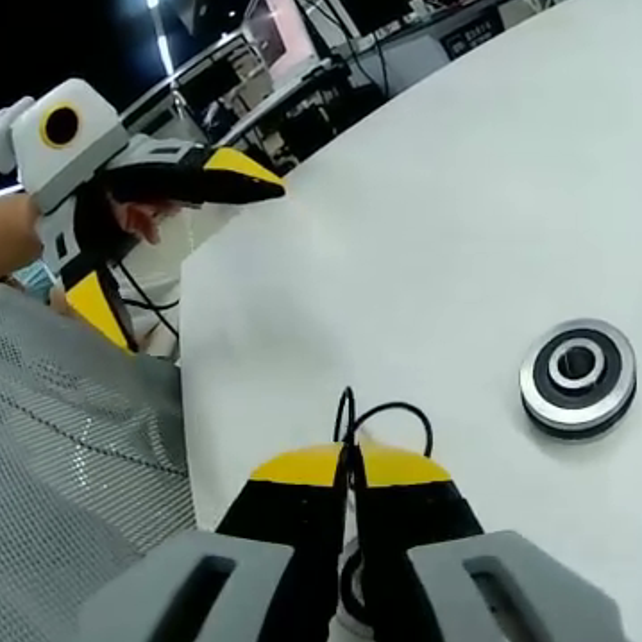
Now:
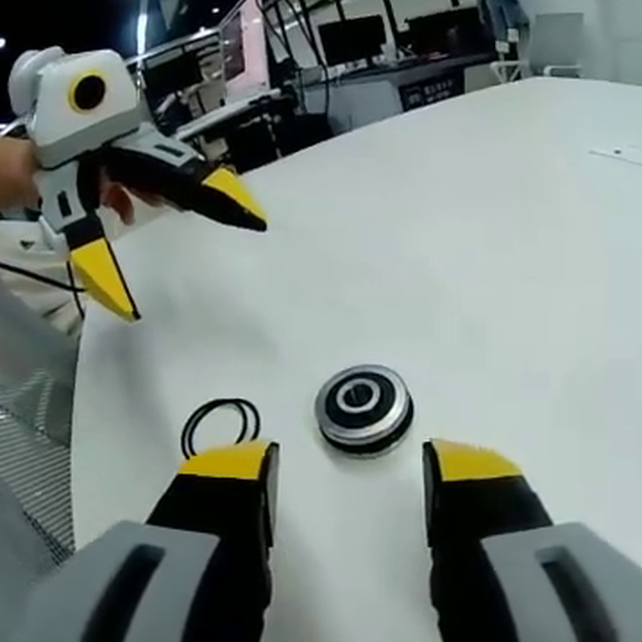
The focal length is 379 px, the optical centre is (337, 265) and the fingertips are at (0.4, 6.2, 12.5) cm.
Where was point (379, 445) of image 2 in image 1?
[605, 425]
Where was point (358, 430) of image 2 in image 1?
[580, 409]
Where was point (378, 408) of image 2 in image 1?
[604, 378]
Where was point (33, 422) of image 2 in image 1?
[149, 460]
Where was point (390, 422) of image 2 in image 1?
[621, 395]
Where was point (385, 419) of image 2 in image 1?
[614, 391]
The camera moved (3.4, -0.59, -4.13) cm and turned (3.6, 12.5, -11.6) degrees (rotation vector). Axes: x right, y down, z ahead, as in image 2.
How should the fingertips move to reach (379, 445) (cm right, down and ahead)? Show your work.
Match in image 1: (605, 425)
Lens distortion: too large to triangulate
Depth ≈ 14.4 cm
Right of the camera ≈ 1.7 cm
Down from the camera ≈ 7.5 cm
From the fingertips = (right, down, depth) - fingertips = (1.7, 7.5, 14.4) - (0.4, 6.2, 12.5) = (1.3, 1.3, 1.9) cm
Between the fingers? no
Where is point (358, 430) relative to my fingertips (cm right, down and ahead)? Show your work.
Match in image 1: (580, 409)
Lens distortion: too large to triangulate
Depth ≈ 14.4 cm
Right of the camera ≈ 0.9 cm
Down from the camera ≈ 6.7 cm
From the fingertips = (right, down, depth) - fingertips = (0.9, 6.7, 14.4) - (0.4, 6.2, 12.5) = (0.5, 0.5, 1.9) cm
Between the fingers? no
